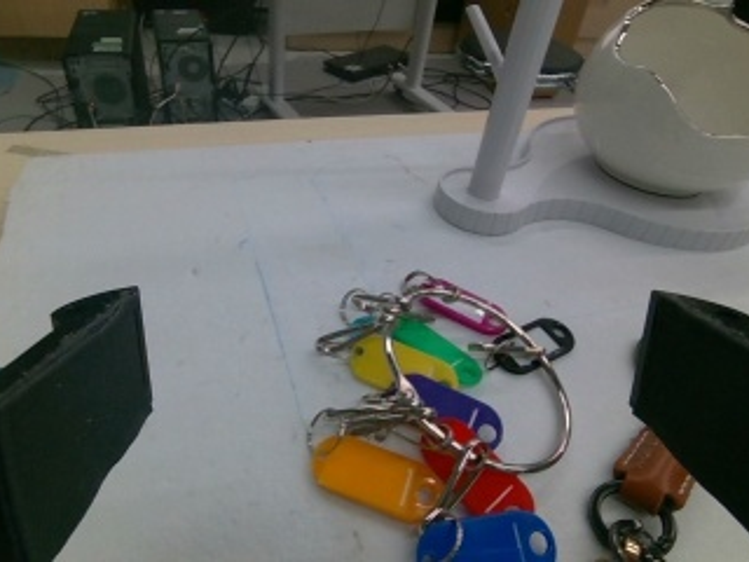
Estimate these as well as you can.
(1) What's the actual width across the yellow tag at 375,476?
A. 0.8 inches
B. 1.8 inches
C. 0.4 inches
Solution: A
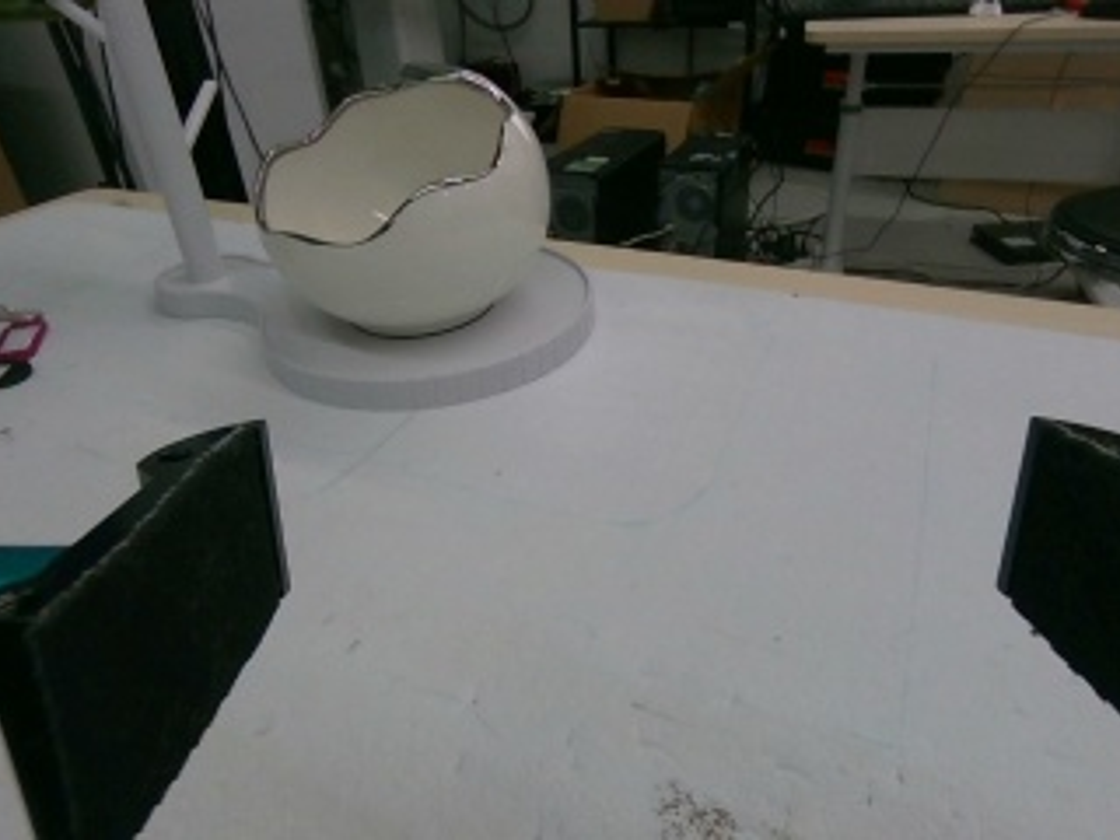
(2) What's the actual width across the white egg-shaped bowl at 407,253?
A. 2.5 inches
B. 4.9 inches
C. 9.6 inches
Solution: B
